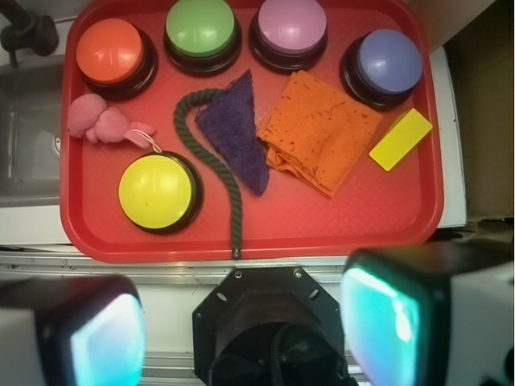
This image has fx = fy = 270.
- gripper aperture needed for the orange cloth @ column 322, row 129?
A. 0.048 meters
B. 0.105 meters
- B
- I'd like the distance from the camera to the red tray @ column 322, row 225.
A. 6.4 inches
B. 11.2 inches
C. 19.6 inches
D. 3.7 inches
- B
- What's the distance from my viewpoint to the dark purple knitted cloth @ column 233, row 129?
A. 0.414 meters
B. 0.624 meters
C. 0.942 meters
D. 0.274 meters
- D
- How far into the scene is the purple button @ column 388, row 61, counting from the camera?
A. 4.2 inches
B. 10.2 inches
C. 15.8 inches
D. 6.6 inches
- B
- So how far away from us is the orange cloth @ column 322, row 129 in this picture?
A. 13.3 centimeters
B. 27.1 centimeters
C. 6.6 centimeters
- B
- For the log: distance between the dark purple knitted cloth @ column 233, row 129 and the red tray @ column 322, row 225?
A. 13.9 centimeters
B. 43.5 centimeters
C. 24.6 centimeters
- A
